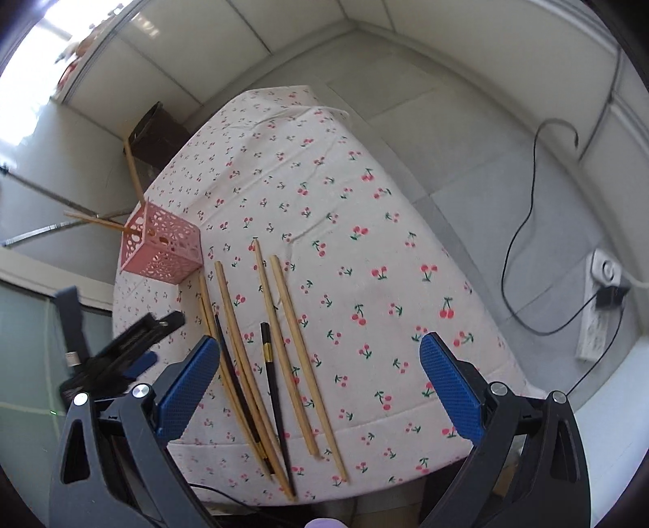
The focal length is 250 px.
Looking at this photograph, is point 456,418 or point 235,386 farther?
point 235,386

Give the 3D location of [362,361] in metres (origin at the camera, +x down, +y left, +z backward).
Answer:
(0.079, -0.036, -0.201)

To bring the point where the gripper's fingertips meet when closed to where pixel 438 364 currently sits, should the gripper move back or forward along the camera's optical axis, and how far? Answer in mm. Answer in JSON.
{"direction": "back", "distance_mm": 39}

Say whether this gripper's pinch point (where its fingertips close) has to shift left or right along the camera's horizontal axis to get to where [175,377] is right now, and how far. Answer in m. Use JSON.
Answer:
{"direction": "left", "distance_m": 0.054}

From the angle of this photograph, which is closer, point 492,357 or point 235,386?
point 492,357

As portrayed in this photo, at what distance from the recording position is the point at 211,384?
26.2cm

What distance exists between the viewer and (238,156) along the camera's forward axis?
0.331 meters

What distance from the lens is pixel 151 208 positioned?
0.258 meters

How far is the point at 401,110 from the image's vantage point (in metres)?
0.557

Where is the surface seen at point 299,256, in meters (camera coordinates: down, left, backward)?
(-0.013, 0.021, -0.253)

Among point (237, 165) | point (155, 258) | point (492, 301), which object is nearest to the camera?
point (155, 258)

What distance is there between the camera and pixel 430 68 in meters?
0.556

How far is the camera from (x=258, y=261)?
270 millimetres

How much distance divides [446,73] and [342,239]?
0.749 m

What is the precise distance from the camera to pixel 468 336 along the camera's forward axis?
0.555ft

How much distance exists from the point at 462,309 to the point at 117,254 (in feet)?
3.105

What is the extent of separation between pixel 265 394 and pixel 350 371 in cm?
9.6

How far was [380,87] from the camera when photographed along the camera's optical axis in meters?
0.610

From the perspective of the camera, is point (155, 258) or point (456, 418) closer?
point (456, 418)

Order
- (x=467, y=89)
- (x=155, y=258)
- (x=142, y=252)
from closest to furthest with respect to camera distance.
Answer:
(x=142, y=252), (x=155, y=258), (x=467, y=89)

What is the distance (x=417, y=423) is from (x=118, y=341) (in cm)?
25.5

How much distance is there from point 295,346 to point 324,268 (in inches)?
3.07

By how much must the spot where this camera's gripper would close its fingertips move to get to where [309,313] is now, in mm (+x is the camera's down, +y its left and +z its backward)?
(5, 11, -103)

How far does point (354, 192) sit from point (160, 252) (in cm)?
23.3

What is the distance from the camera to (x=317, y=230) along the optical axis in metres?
0.253

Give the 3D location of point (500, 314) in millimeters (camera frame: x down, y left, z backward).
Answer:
(84, -329, -364)

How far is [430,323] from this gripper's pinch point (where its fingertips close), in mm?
105
